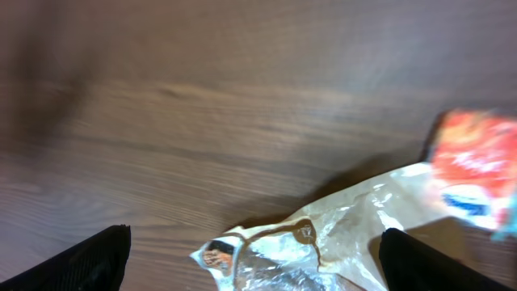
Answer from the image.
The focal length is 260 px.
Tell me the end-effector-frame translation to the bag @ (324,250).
Right by 5.8 centimetres, down by 10.4 centimetres, forward by 9.4 centimetres

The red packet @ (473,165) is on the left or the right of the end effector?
Right

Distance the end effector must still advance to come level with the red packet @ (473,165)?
8.5 centimetres

